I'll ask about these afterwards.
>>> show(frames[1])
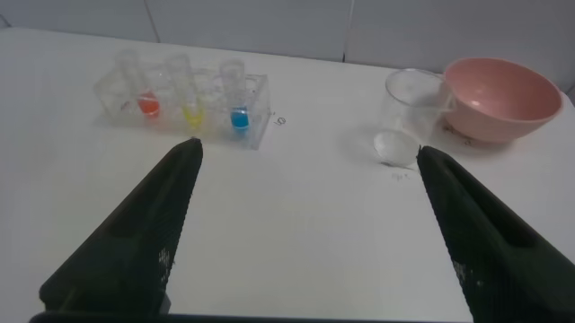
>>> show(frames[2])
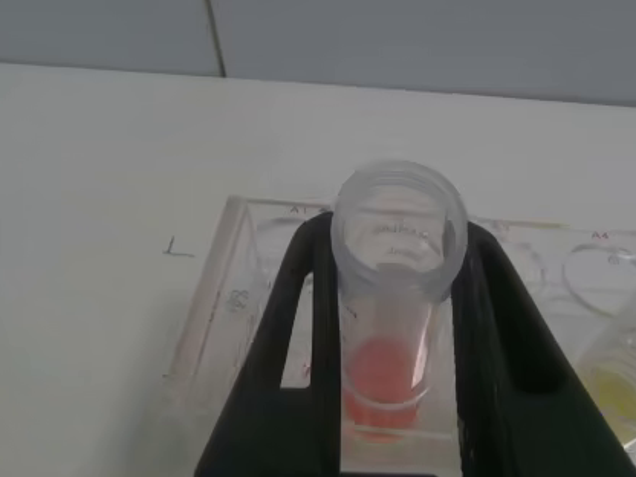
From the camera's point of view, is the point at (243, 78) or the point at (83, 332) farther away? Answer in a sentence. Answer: The point at (243, 78), it's more distant.
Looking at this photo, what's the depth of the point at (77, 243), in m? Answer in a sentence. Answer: The point at (77, 243) sits about 0.273 meters away.
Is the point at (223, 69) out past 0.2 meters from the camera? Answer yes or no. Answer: Yes.
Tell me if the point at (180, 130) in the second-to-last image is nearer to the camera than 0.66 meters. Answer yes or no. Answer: Yes.
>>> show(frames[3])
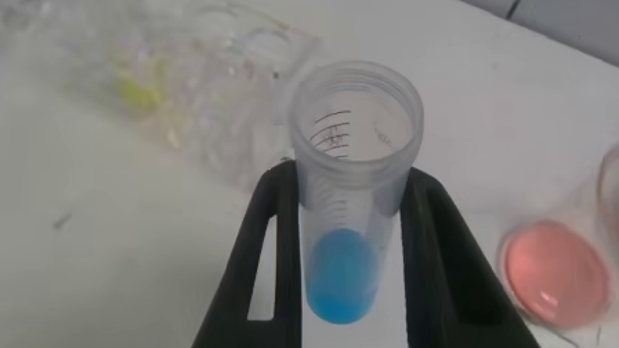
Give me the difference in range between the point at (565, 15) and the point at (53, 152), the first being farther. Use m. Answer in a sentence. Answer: The point at (565, 15) is 0.070 meters farther back.
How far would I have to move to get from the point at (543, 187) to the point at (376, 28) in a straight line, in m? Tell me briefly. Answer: Roughly 0.185 meters.
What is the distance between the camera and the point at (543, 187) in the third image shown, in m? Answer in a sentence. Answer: I'd estimate 0.321 meters.
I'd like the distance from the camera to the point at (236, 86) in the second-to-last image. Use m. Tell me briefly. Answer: Somewhere near 0.354 meters.
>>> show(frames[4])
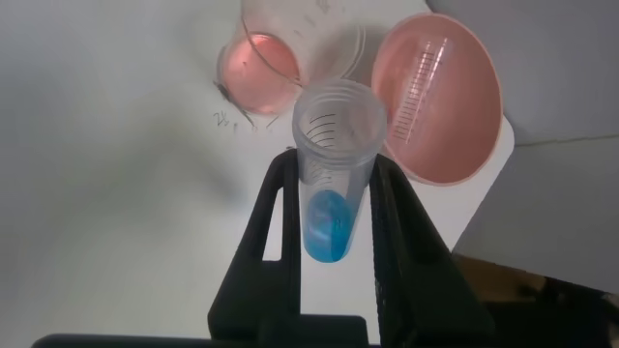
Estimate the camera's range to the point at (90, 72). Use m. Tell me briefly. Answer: Around 0.232 meters.
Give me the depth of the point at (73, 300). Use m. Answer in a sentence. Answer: I'd say 0.227 meters.
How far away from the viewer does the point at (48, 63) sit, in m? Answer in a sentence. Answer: It's about 0.222 meters away.
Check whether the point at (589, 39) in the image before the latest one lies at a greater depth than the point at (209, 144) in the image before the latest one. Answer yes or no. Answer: Yes.
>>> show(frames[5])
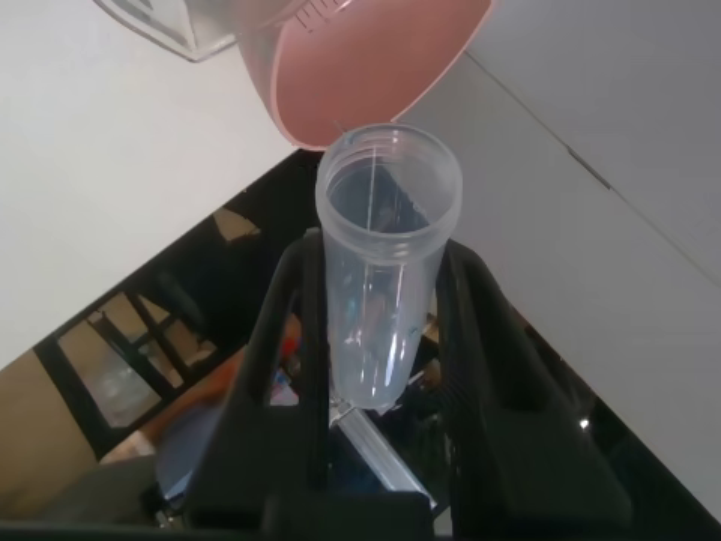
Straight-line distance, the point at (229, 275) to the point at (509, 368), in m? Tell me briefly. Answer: About 0.930 meters, straight-line.
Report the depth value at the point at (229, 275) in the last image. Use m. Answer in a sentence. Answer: Its depth is about 0.973 meters.
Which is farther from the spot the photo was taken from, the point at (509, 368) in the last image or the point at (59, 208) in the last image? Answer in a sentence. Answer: The point at (59, 208) in the last image is more distant.
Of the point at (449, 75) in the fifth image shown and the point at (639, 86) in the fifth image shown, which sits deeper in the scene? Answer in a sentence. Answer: The point at (449, 75) in the fifth image shown is deeper.
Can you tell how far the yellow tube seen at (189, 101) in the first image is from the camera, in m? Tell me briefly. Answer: Looks like 0.400 meters.
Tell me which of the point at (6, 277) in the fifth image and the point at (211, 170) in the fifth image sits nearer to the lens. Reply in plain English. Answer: The point at (6, 277) in the fifth image, by the look of it.
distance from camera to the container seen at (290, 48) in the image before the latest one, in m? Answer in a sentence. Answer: It's roughly 0.293 meters from the lens.
